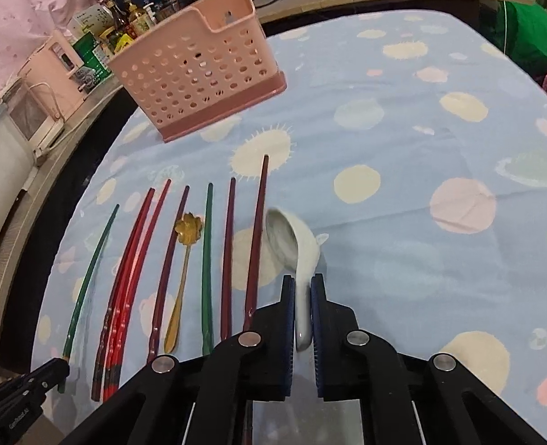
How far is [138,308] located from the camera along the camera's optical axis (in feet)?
0.721

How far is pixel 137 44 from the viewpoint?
24.1cm

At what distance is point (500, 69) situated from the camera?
208 mm

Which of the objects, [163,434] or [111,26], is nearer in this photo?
[163,434]

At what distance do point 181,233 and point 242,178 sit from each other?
7.4 centimetres

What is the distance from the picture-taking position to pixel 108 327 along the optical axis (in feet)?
0.722

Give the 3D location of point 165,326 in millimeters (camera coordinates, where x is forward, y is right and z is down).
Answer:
(199, -87, 81)

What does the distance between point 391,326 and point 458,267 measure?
0.175 feet

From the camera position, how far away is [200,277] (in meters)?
0.212

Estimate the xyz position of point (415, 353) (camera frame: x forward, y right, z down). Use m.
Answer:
(0.125, 0.075, 0.072)

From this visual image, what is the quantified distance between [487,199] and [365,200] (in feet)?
0.293

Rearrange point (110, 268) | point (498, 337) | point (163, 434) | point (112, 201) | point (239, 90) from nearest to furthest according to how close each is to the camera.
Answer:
point (163, 434) → point (498, 337) → point (110, 268) → point (239, 90) → point (112, 201)

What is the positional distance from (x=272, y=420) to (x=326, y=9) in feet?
2.237

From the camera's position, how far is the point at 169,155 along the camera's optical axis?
0.335m

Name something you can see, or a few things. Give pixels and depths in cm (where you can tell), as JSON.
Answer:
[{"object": "white ceramic soup spoon", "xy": [296, 255]}, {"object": "desk", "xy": [437, 273], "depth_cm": 14.2}]

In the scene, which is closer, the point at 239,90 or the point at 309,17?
the point at 239,90

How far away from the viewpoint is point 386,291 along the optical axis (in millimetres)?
151

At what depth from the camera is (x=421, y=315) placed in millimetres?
134
